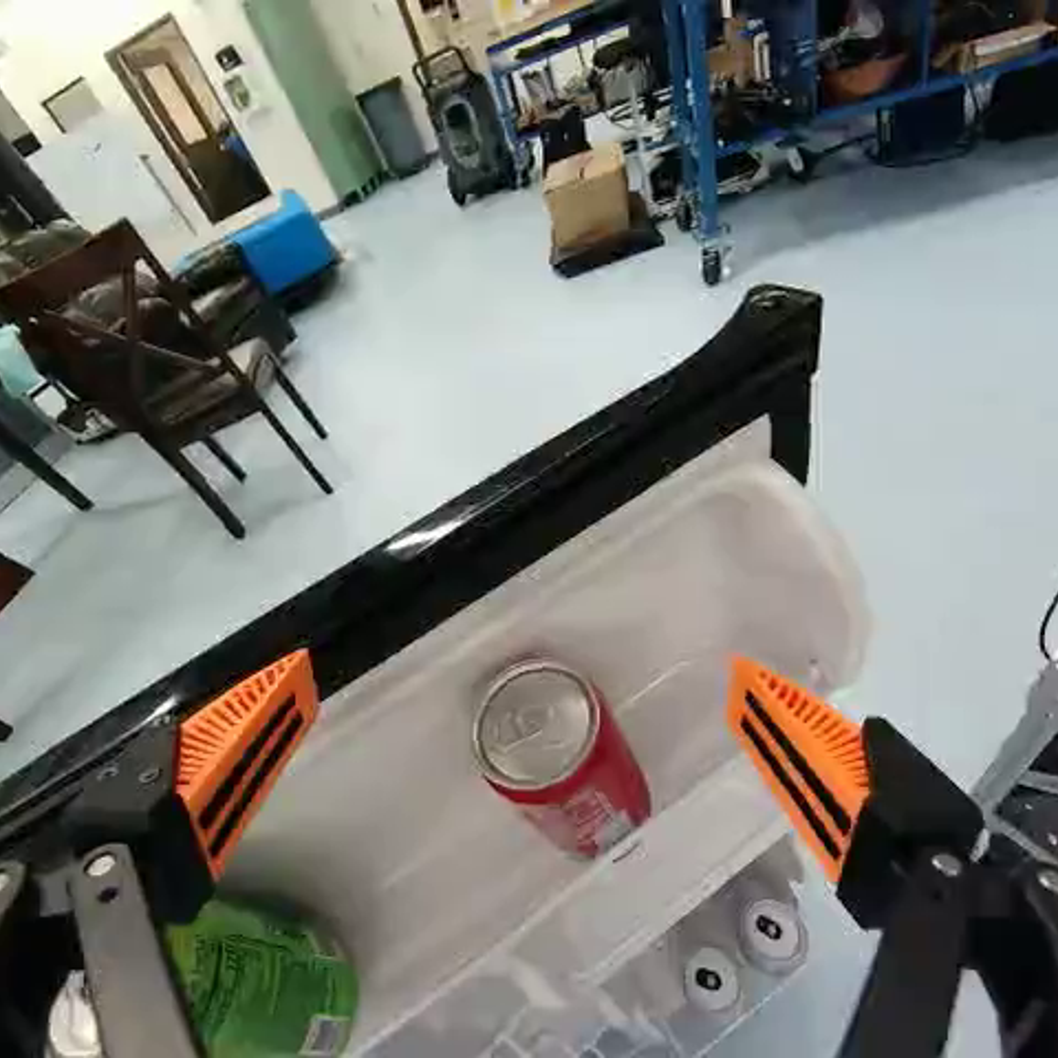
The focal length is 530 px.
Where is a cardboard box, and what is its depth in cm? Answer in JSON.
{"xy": [587, 188], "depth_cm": 251.3}
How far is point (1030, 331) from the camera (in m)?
1.33
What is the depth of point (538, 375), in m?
1.98
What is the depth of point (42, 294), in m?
1.26
